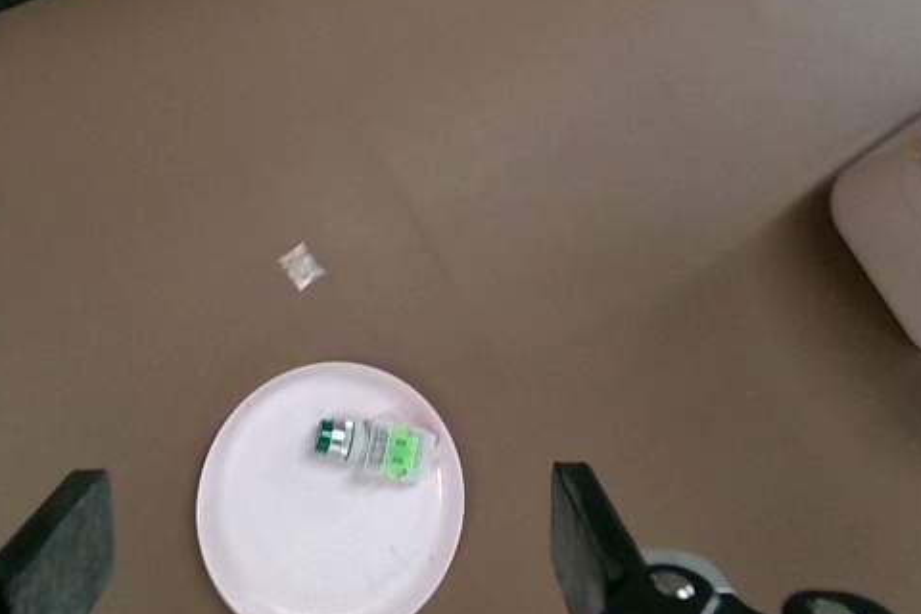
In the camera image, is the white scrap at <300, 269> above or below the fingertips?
Above.
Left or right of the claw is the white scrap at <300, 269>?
Left.
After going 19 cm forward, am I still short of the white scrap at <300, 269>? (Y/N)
Y.
